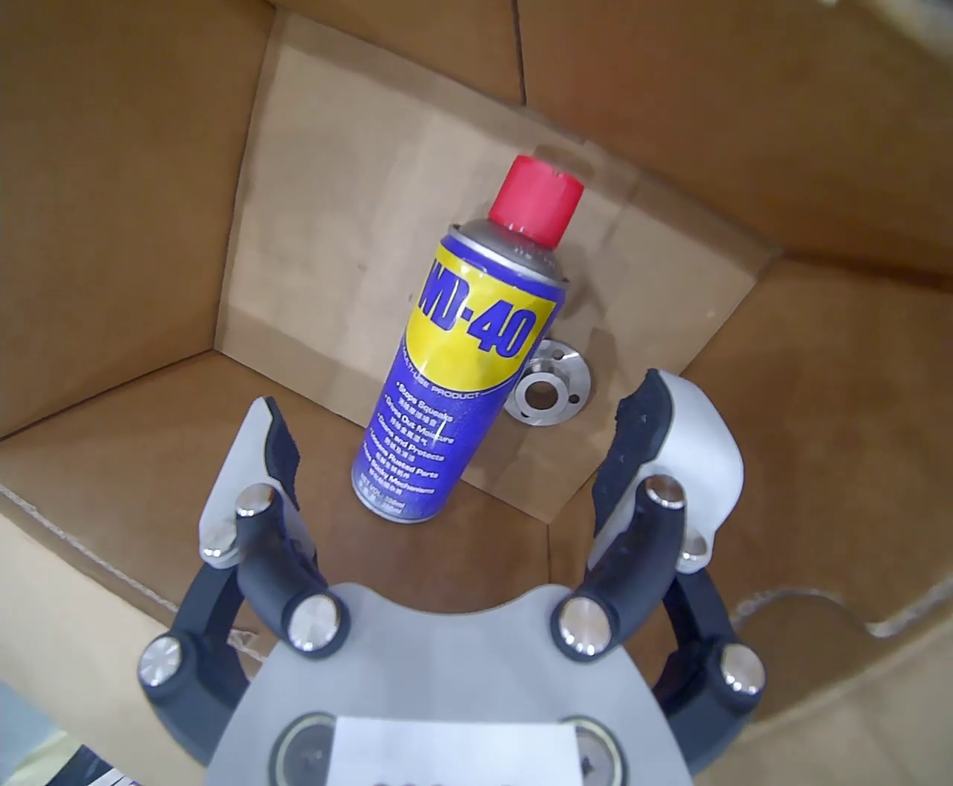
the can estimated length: 19 cm
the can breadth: 6 cm
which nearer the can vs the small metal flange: the can
